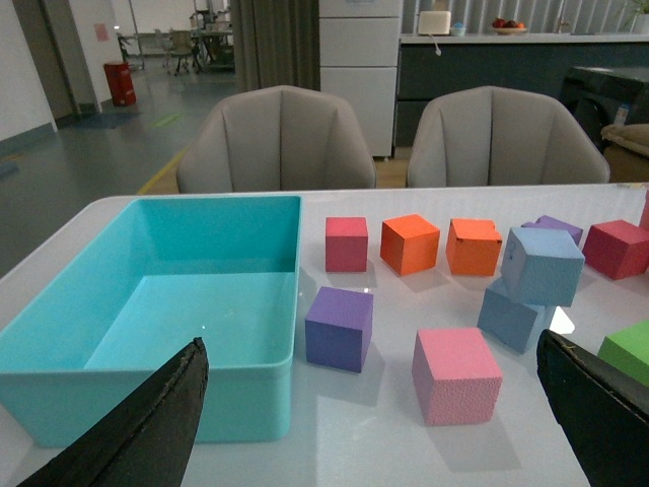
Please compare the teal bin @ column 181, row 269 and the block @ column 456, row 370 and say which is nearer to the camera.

The block

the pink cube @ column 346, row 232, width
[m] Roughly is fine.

0.06 m

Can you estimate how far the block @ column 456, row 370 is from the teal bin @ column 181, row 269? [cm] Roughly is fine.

41 cm

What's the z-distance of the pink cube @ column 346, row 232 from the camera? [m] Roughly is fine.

0.56 m

